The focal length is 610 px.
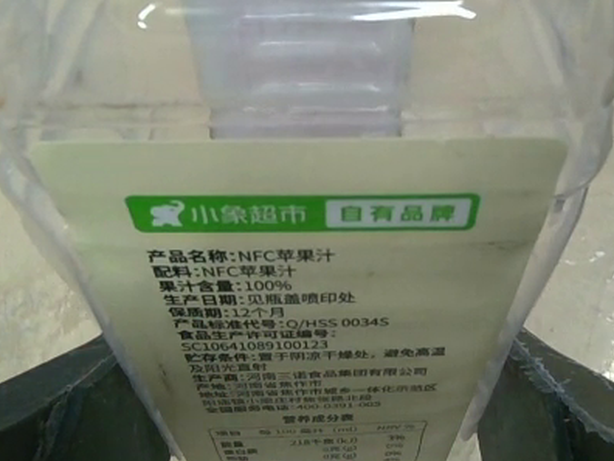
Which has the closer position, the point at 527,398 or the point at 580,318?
the point at 527,398

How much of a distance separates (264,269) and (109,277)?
0.72 inches

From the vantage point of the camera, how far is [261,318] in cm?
7.9

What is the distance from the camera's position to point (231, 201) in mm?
63

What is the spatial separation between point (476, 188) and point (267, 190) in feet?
0.072

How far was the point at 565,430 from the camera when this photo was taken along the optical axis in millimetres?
74

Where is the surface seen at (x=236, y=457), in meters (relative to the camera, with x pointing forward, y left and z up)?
(0.117, 0.013, -0.043)

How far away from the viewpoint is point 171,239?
0.067 metres

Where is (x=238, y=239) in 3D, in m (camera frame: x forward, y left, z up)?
(0.067, 0.007, -0.001)

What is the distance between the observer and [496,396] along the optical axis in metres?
0.109

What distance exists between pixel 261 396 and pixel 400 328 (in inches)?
1.10

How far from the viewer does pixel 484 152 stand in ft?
0.194

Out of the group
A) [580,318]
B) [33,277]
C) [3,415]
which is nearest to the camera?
[3,415]

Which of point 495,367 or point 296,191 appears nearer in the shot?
point 296,191

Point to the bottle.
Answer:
(290, 69)

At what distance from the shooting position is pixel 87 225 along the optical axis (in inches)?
2.61

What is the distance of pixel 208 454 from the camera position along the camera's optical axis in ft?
0.381
